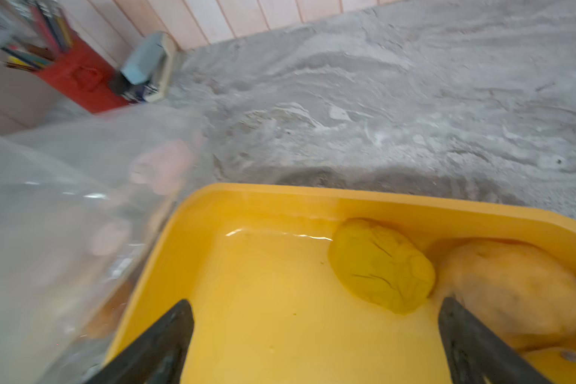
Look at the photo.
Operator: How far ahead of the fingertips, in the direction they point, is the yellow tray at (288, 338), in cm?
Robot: 8 cm from the fingertips.
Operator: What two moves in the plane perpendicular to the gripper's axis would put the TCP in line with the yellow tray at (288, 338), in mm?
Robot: The sideways and vertical offset from the gripper's axis to the yellow tray at (288, 338) is 29 mm to the left and 149 mm down.
